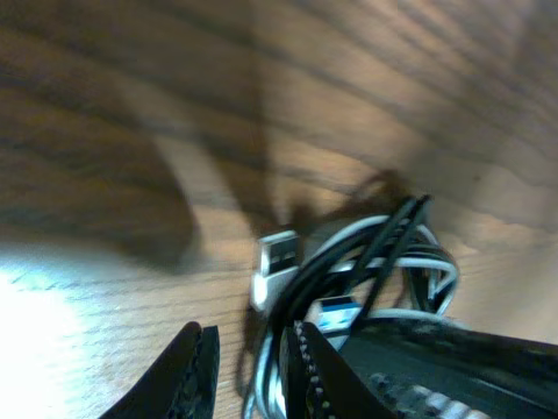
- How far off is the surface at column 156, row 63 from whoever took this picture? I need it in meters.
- 0.076 m.
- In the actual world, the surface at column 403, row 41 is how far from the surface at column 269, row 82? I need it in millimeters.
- 48 mm.
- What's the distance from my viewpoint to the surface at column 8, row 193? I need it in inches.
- 2.8 in.
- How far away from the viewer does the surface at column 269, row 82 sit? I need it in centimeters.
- 9.4 cm.
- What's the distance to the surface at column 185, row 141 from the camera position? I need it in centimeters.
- 8.8 cm.
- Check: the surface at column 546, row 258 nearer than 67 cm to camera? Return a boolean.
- True
